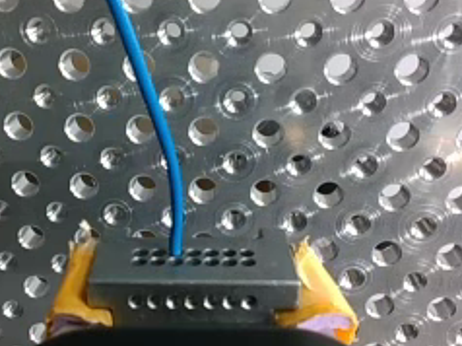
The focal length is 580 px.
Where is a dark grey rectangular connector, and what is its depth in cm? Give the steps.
Position in the image: (231, 282)
Endpoints: (90, 282), (299, 282)
Span in pixels = 299 - 90 = 209 px
Physical span ≈ 4.2 cm
Depth = focal length × physical span / span in pixels = 580 × 4.2 / 209 = 11.7 cm
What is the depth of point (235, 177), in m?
0.188
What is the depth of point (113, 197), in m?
0.195
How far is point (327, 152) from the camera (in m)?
0.182
